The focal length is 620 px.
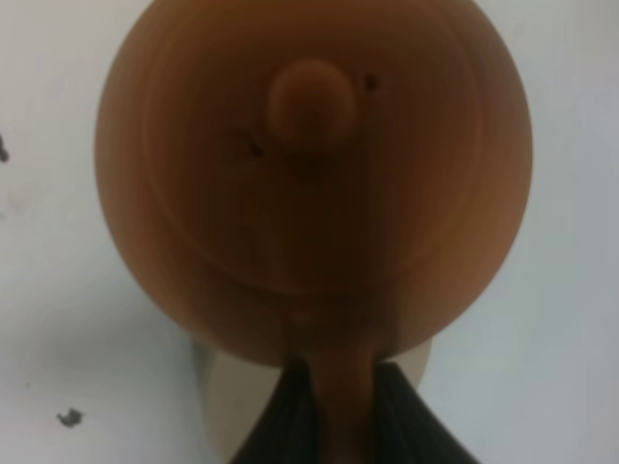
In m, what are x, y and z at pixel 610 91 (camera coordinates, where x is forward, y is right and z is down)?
(0.311, 0.149, -0.070)

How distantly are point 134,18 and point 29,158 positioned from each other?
0.051 metres

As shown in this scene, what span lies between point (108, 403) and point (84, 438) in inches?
0.56

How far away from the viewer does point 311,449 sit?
0.323ft

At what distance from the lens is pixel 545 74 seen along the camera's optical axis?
28.5cm

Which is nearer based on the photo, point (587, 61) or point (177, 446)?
point (177, 446)

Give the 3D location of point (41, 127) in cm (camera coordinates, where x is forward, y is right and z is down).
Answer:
(17.9, -7.6, -3.0)

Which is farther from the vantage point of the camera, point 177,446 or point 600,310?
point 600,310

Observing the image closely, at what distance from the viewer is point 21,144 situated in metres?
0.177

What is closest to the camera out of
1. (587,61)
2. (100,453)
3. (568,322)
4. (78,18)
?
(78,18)

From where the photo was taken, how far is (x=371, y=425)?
10.4 centimetres

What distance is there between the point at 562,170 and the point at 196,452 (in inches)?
8.63

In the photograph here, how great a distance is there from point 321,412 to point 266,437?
0.054ft

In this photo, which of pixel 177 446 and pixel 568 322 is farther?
pixel 568 322

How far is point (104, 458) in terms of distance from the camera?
221mm

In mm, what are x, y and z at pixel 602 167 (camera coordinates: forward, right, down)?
(330, 154, -34)

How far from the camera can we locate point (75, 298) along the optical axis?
0.198 metres

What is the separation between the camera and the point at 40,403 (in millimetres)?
201

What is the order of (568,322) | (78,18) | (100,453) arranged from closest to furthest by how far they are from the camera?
(78,18)
(100,453)
(568,322)

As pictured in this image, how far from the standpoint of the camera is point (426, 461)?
0.268ft

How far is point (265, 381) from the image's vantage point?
0.717 feet

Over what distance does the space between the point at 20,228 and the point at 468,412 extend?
0.253 metres

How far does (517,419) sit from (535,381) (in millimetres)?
25
